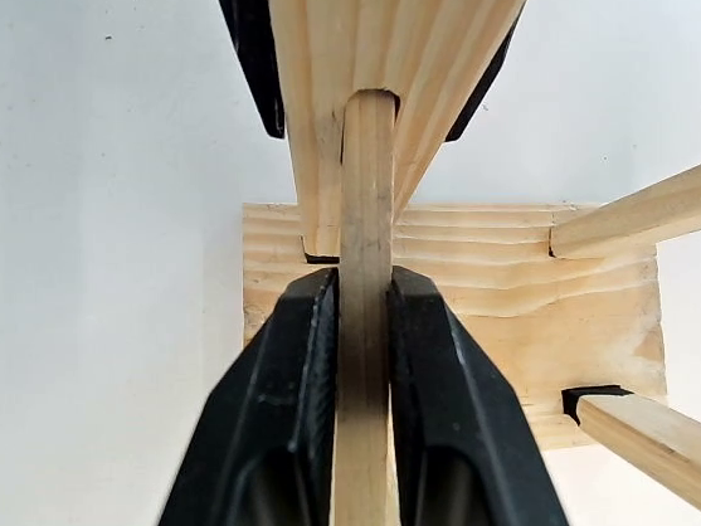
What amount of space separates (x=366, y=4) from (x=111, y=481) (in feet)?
0.775

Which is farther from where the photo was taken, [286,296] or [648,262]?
[648,262]

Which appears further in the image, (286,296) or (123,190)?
(123,190)

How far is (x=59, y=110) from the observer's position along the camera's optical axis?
0.201m

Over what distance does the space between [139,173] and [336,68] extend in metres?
0.163

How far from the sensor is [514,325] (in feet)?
0.659

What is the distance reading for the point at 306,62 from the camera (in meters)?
0.078

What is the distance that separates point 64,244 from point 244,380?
0.190 meters

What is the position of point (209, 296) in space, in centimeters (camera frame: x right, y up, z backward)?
(-7.4, -1.7, -20.2)

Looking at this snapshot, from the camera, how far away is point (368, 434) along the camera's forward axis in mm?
85

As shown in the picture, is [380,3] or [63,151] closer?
[380,3]

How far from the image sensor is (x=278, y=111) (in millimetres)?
97

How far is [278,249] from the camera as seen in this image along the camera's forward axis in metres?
0.202

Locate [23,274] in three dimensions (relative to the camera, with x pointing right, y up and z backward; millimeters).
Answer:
(-166, -6, -196)

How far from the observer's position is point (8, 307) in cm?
19.4

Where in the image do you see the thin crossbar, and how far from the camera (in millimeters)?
(369, 176), 91 millimeters

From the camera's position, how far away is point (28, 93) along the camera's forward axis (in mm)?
200

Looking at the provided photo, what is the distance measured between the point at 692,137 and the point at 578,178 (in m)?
0.091
